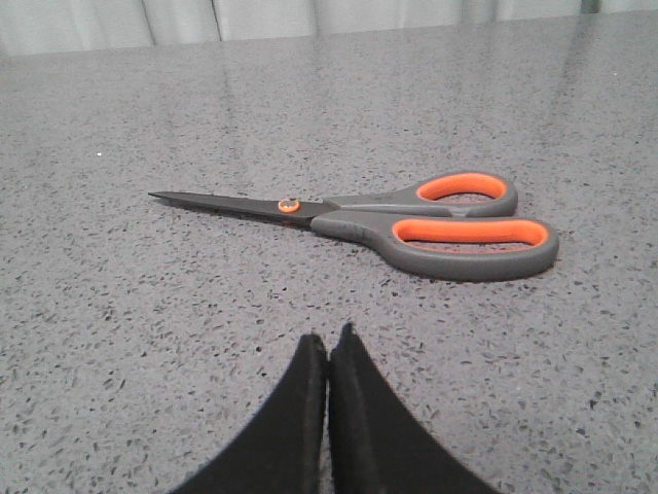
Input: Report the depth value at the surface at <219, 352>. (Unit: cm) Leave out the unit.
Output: 18.4
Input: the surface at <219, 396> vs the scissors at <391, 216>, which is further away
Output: scissors at <391, 216>
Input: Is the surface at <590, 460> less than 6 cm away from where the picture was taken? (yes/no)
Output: no
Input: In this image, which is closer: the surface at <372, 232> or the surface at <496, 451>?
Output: surface at <496, 451>
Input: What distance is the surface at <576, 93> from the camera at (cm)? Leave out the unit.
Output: 37.3
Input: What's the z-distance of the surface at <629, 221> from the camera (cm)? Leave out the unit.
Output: 23.5
